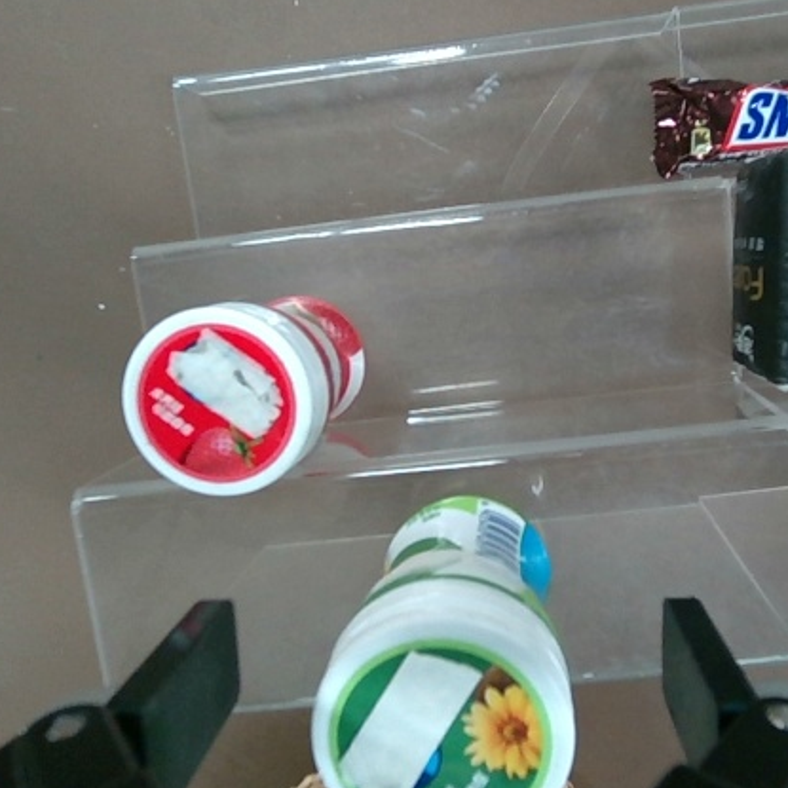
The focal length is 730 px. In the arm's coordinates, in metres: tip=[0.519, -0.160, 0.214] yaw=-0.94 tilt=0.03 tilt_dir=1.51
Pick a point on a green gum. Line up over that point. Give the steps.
Green gum: at (443, 695)
Going straight down, the gripper lands at: (452, 607)
Gap right in the picture ≈ -0.001 m
Gap up in the picture ≈ -0.014 m
Picture right, in the arm's axes = (cos(yaw), sin(yaw)) = (cos(-0.94), sin(-0.94)) = (0.590, -0.808)
Picture up, in the arm's axes = (-sin(yaw), cos(yaw)) = (0.808, 0.590)
Move = gap right × picture right + gap up × picture up = -0.001 × (0.590, -0.808) + (-0.014) × (0.808, 0.590) = (-0.012, -0.007) m
Target = tip + move = (0.519, -0.160) + (-0.012, -0.007) = (0.507, -0.167) m
Length of the move = √((-0.012)² + (-0.007)²) = 0.014 m
Lined up before the move (within 0.02 m)? 0.014 < 0.02, so yes
